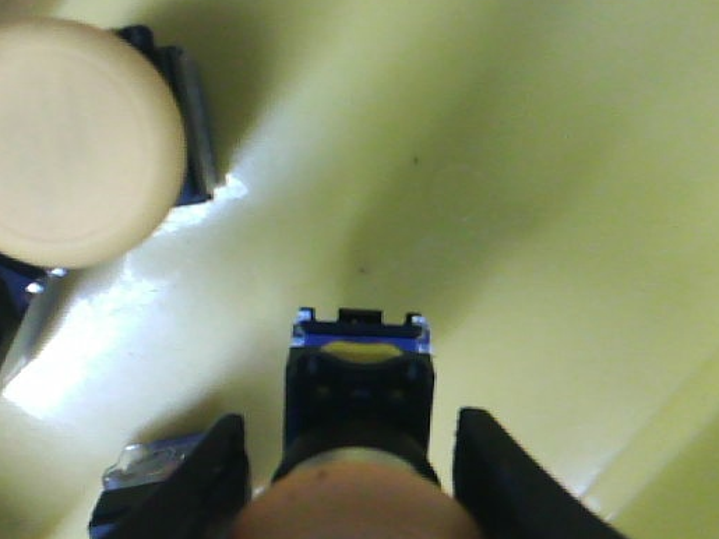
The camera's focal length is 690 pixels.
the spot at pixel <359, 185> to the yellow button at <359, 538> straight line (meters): 0.118
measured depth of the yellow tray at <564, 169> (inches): 7.6
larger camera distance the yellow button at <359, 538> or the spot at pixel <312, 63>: spot at pixel <312, 63>
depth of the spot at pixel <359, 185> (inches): 7.4
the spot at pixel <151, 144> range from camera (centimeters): 10.9
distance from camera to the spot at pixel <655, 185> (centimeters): 19.5
